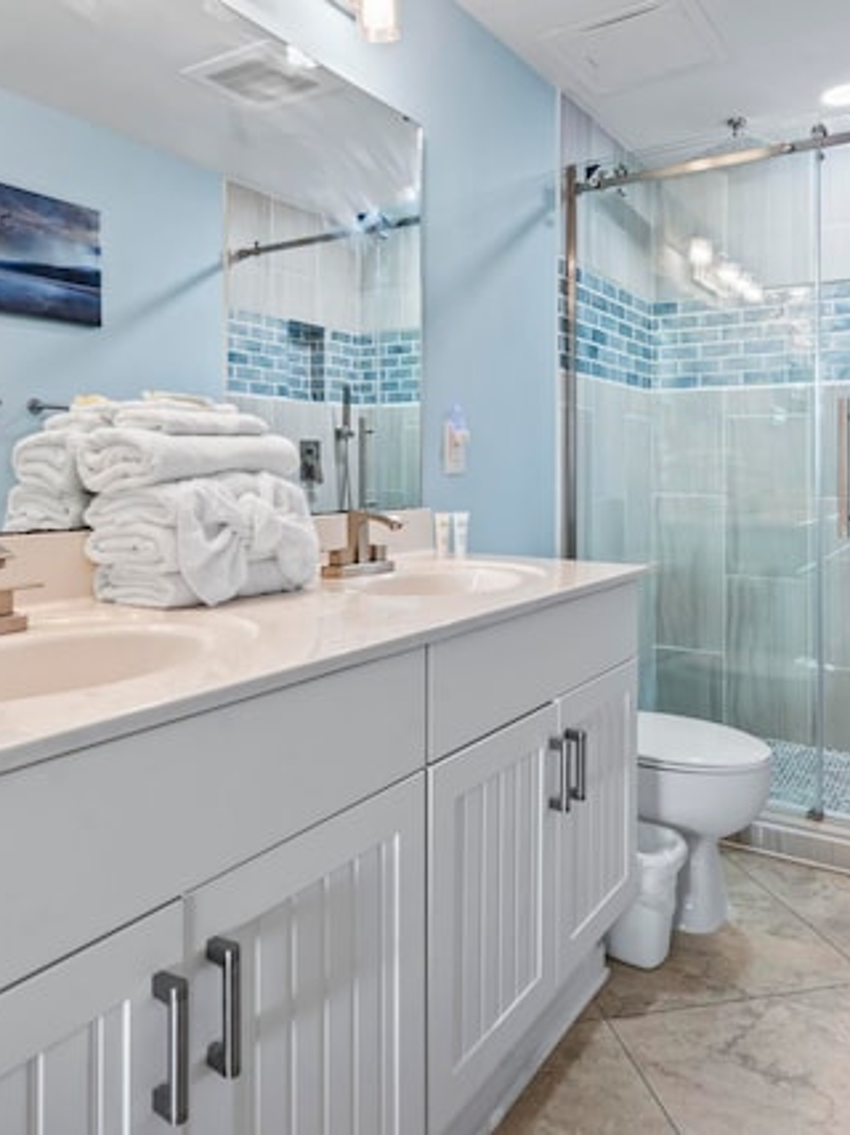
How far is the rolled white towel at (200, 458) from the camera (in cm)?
125.7
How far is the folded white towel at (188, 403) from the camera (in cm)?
142.7
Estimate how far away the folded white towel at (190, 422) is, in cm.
132.2
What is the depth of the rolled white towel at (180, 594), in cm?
126.3
